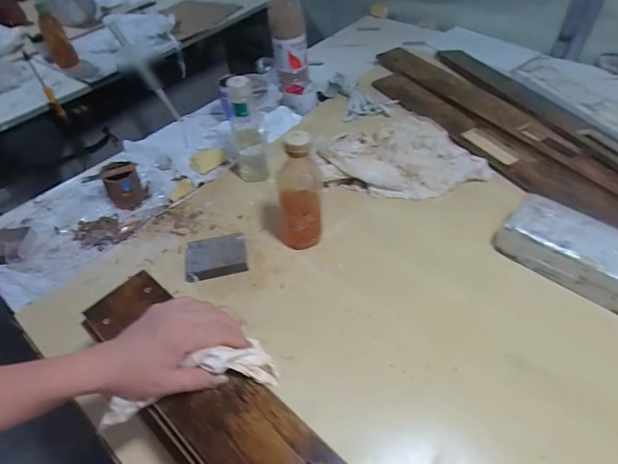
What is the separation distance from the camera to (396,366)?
509mm

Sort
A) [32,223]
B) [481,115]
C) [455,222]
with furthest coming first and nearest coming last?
[481,115], [32,223], [455,222]

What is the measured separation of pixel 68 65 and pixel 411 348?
140.6 centimetres

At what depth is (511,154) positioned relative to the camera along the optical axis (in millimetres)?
760

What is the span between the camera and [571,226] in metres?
0.56

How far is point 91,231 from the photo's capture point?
2.365 feet

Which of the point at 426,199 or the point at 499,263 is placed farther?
the point at 426,199

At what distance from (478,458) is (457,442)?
2.6 cm

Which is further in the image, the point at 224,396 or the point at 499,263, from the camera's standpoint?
the point at 499,263

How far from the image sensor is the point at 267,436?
35.1 cm

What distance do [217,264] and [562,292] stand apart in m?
0.52

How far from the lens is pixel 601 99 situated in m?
0.83

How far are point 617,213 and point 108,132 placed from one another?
176.0cm

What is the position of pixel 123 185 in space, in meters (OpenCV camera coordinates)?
(-0.353, -0.088, 0.724)

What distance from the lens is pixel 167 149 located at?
0.86 m

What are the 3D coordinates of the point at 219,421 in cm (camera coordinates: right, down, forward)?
(-8.6, 18.2, 36.4)

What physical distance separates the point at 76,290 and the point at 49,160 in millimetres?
761

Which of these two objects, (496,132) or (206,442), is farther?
(496,132)

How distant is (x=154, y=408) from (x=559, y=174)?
0.76m

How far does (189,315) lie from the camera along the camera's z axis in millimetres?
391

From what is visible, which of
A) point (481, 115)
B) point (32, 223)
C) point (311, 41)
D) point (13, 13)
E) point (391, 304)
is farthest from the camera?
point (13, 13)

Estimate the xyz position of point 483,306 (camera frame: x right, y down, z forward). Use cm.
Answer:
(25.3, 10.8, 54.5)

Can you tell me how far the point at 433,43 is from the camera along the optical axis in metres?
1.18
